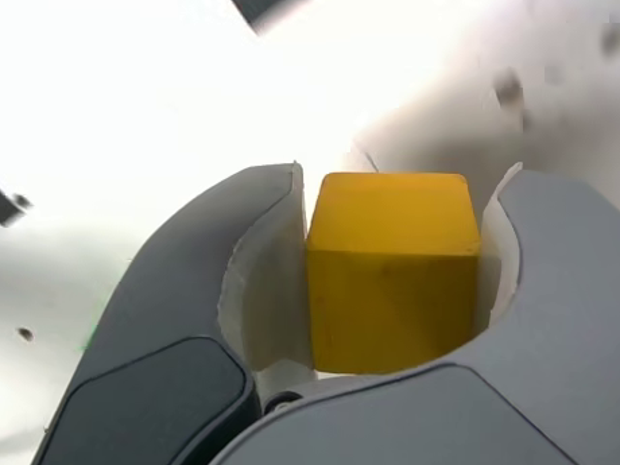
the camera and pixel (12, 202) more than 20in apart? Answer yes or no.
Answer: No
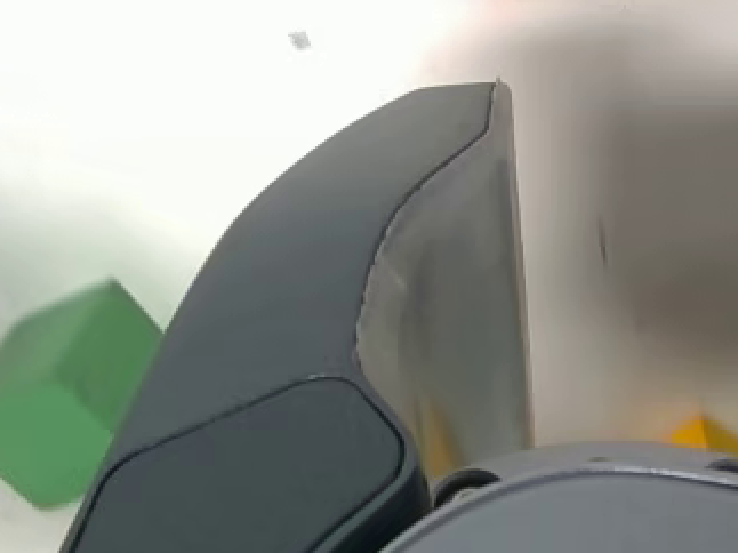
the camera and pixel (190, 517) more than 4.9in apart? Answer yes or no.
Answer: No
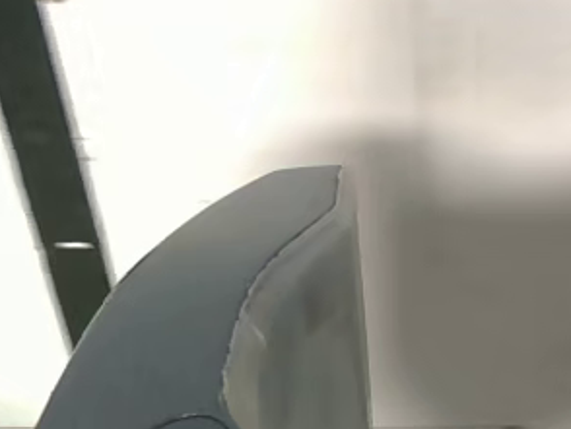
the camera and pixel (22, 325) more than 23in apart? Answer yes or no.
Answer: No
